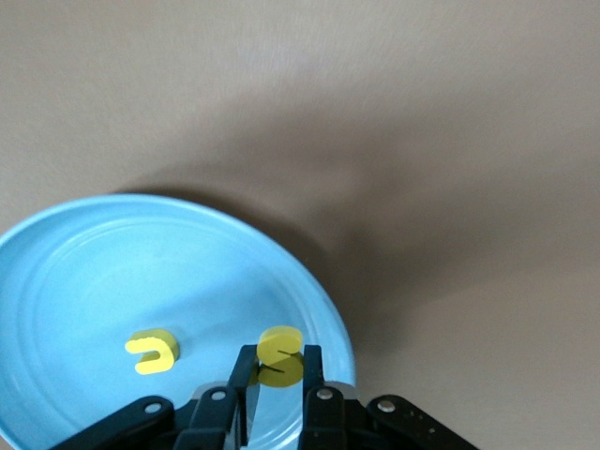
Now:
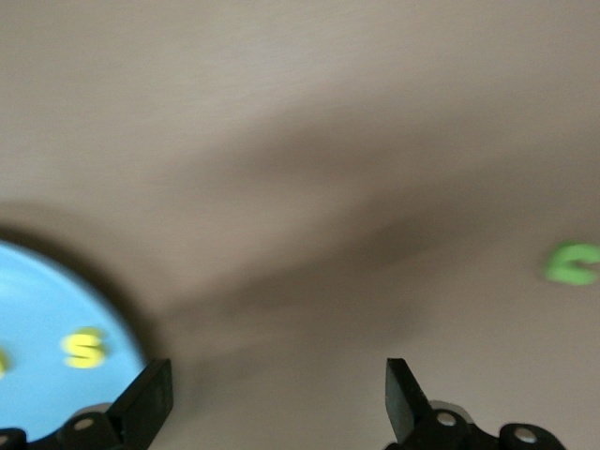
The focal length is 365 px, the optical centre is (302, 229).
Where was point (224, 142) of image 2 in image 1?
[477, 88]
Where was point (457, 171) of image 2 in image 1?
out of view
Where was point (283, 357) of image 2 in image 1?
[490, 346]
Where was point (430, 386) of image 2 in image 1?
out of view
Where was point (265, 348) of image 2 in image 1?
[472, 335]
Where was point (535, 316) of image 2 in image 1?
out of view
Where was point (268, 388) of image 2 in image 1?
[465, 381]
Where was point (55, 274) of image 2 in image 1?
[275, 246]
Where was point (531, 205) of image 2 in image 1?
out of view
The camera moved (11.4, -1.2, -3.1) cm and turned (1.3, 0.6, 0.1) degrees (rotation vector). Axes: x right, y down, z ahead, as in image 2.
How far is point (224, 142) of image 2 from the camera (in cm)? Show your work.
In image 1: (477, 88)
Lens distortion: small
With the camera's turn undone = (477, 88) rotated by (-1.3, -0.6, -0.1) degrees = (471, 98)
Parallax in x = 471 - 224 = 247 px
Pixels from centre = 471 - 302 = 169 px
Depth = (focal length × move right - pixels from centre × move ahead) / parallax = (365 × 11.4 - 169 × (-3.1)) / 247 = (4161 - (-523.9)) / 247 = 4684.9 / 247 = 19.0 cm
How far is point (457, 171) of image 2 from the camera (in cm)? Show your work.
In image 1: out of view, so can't triangulate
Estimated depth ≈ 19.2 cm
